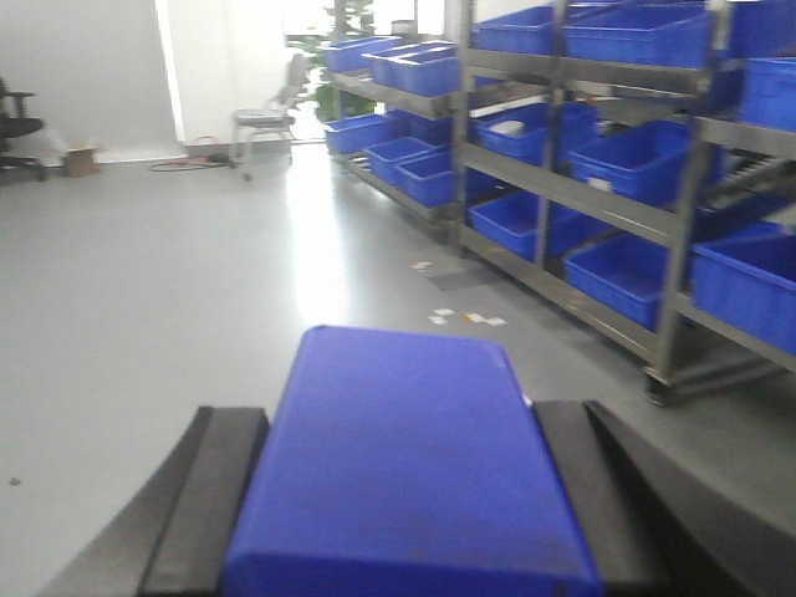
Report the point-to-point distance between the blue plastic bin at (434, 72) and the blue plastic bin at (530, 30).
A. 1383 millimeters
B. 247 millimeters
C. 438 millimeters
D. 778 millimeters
D. 778 millimeters
